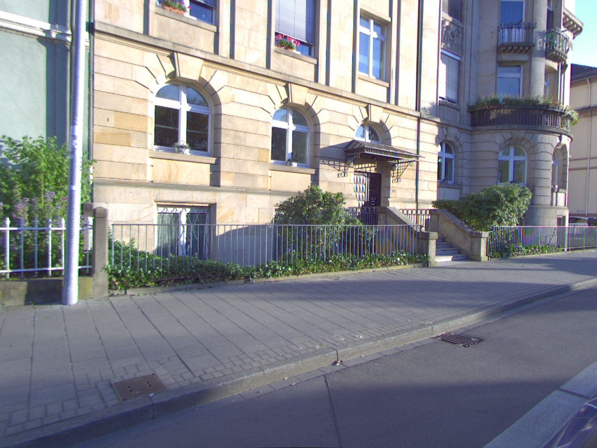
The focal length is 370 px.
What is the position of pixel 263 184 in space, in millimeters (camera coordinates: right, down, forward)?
(-1070, -1154, 11400)

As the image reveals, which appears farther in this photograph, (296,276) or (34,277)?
(296,276)

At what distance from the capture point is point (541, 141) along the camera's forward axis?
671 inches

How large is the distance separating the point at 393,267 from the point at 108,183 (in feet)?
23.8

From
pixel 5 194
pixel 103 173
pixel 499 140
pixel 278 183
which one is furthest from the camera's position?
pixel 499 140

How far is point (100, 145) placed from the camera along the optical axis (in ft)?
29.0

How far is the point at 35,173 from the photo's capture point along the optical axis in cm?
738

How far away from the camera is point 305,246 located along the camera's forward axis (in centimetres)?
906

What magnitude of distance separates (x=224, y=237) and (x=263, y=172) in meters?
2.28

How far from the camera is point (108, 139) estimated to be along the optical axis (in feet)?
29.3

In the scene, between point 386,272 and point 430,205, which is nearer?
point 386,272

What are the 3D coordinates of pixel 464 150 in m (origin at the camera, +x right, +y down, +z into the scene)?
(7.97, -3.40, 17.70)

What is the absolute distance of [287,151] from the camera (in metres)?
15.1

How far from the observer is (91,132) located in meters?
8.69

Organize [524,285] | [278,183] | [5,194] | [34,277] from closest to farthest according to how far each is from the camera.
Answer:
[34,277] → [5,194] → [524,285] → [278,183]

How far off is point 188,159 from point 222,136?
1215 mm

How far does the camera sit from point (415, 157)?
50.4 ft

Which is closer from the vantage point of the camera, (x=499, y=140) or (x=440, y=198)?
(x=440, y=198)

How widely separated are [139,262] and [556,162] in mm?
20368

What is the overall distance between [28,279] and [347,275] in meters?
5.64

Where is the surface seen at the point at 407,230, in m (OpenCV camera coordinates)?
(3.21, 0.17, 10.88)

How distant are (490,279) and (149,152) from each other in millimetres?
8799

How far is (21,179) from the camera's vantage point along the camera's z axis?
7206 millimetres
